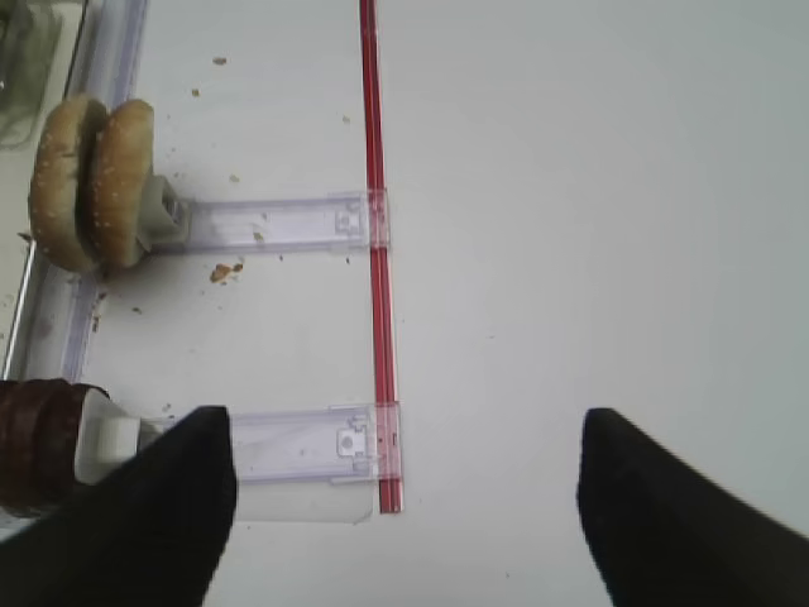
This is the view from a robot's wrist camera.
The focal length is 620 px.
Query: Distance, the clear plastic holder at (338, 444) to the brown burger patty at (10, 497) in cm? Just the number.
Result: 14.1
